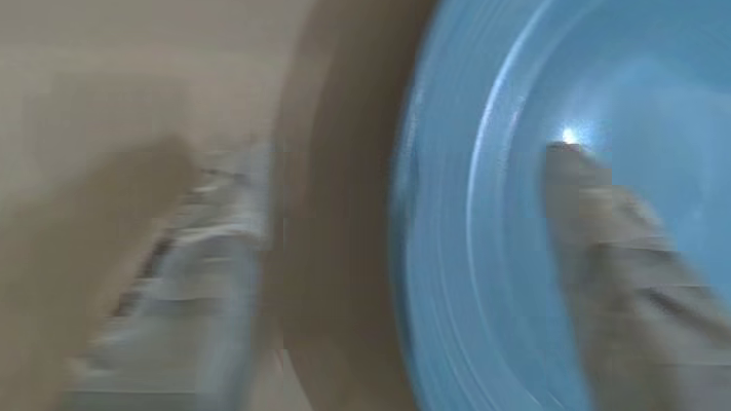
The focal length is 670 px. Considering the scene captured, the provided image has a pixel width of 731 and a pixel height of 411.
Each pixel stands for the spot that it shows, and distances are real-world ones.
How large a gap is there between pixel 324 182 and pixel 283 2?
3.8 cm

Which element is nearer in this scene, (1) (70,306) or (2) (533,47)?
(1) (70,306)

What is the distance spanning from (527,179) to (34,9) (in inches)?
4.46

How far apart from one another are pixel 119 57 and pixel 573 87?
0.11 metres

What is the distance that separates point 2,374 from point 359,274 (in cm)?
7.3

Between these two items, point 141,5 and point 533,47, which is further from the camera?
point 533,47

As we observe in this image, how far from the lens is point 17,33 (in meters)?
0.12

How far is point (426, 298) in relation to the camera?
0.15m

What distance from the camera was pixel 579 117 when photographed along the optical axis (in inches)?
6.74

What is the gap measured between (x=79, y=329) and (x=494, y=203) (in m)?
0.10

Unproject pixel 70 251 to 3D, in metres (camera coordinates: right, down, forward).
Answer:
(-0.055, 0.009, 0.123)

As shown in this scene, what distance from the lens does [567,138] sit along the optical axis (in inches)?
6.68

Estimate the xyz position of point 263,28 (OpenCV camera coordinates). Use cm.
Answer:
(-2.0, -3.5, 13.1)

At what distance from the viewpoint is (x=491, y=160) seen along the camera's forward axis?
0.523ft

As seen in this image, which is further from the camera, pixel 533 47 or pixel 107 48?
pixel 533 47

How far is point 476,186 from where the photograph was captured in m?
0.16

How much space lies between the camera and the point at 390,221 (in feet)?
0.49

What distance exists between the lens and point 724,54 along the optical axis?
181 mm

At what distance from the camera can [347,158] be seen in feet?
0.48

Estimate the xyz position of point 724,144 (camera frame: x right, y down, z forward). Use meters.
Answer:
(0.099, -0.017, 0.186)

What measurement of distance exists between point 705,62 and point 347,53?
0.10 m
